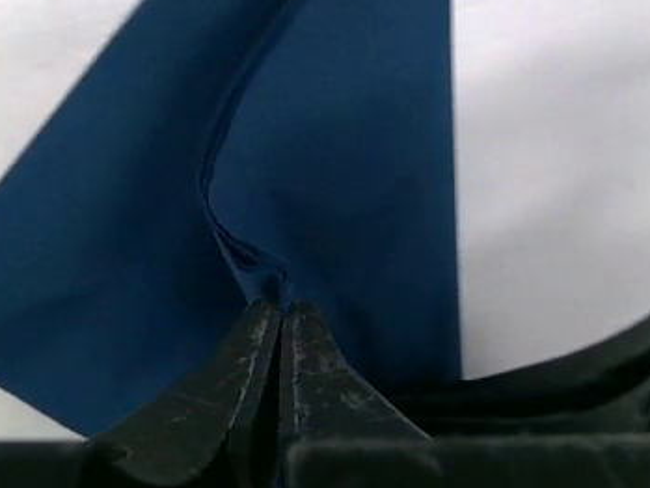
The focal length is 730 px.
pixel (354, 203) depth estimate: 204 mm.
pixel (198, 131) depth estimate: 189 mm.
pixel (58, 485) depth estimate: 37 mm.
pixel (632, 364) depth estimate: 153 mm.
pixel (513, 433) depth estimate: 169 mm.
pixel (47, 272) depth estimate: 177 mm.
